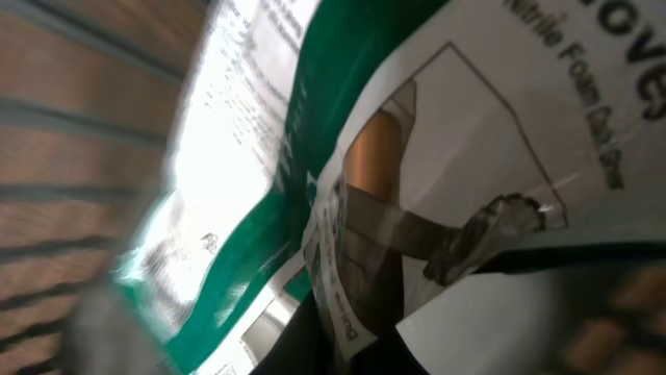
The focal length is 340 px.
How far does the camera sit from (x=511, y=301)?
6.60 inches

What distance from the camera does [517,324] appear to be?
16.8 centimetres

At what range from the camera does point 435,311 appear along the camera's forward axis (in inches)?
6.84

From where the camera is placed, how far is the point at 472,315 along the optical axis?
17.2 cm

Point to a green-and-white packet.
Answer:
[437,156]

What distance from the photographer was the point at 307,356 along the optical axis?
0.060 meters
